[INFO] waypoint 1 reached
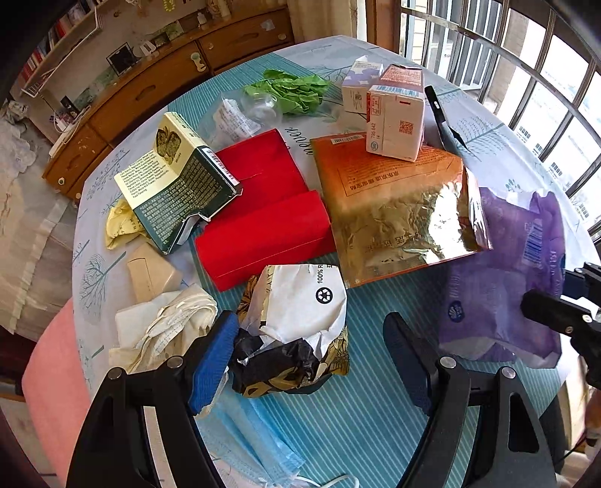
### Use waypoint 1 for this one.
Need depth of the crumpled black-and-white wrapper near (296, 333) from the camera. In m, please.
0.113

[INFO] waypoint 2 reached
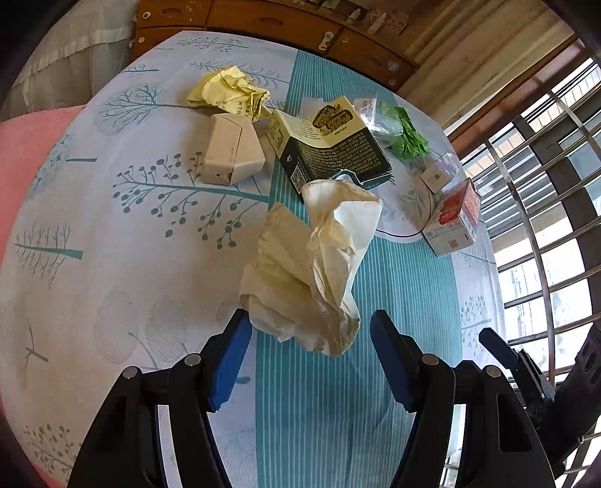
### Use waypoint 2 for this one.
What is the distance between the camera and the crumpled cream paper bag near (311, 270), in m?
0.098

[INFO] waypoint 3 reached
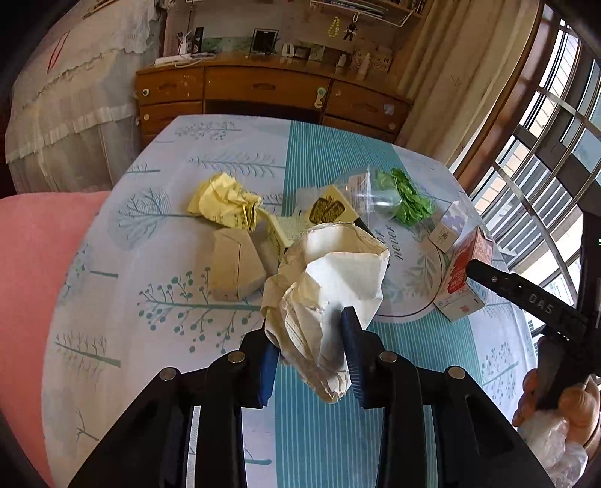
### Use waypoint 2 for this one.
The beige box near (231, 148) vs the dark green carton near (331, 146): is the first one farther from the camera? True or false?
False

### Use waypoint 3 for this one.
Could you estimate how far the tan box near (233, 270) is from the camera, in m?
0.177

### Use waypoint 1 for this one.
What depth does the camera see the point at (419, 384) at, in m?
0.068

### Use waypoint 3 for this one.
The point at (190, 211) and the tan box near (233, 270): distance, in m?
0.093

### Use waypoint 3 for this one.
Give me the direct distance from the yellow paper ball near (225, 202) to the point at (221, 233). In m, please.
0.029

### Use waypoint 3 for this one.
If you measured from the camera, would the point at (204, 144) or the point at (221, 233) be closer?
point at (221, 233)

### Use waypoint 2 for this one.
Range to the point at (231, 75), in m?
0.151

